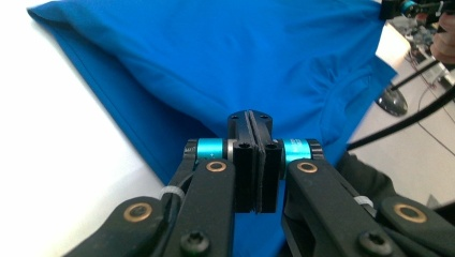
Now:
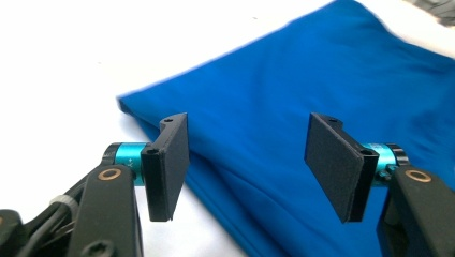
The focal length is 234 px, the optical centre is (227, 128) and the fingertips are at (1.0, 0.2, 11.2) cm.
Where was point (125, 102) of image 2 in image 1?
[40, 14]
